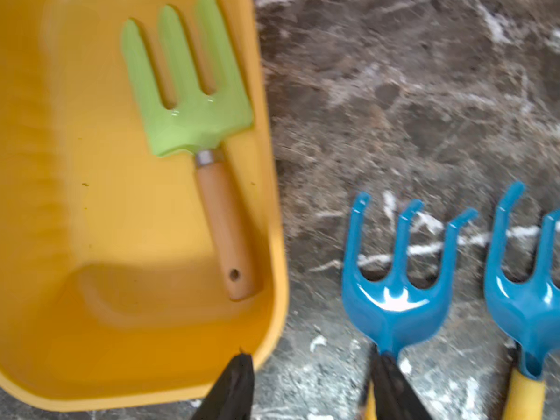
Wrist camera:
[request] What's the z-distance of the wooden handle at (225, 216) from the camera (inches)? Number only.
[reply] 7.4
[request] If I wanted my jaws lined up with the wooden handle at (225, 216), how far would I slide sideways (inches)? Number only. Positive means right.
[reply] -2.0
